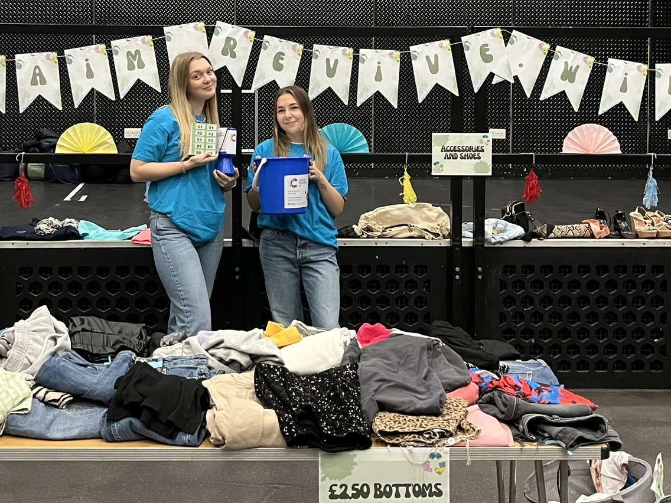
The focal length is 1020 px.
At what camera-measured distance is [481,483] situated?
169 inches

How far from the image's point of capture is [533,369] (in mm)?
3471

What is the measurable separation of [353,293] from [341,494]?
280 centimetres

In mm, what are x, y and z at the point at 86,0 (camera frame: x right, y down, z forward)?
(-3066, -3096, 12497)

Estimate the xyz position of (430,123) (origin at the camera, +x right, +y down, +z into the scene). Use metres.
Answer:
(1.22, -1.64, 13.21)

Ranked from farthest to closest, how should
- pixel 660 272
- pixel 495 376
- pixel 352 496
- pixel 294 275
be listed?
pixel 660 272
pixel 294 275
pixel 495 376
pixel 352 496

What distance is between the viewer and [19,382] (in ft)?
9.64

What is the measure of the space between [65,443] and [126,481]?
5.08 ft

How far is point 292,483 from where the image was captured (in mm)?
4287

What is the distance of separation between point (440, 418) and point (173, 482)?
5.79 feet

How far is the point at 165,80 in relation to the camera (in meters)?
12.8

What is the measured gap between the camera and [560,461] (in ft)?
9.52

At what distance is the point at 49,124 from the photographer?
12656 mm

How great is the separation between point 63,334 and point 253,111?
33.0ft

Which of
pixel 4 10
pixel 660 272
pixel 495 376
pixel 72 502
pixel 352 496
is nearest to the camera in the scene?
pixel 352 496

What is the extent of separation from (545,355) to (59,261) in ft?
8.83

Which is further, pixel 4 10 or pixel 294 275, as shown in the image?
pixel 4 10

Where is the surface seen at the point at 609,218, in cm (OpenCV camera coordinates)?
(164, -20, 617)

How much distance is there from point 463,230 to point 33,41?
8383mm

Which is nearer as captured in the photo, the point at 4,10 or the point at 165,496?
the point at 165,496

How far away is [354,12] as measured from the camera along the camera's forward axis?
12.8m

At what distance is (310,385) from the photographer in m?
2.96

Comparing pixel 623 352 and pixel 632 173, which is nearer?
pixel 623 352
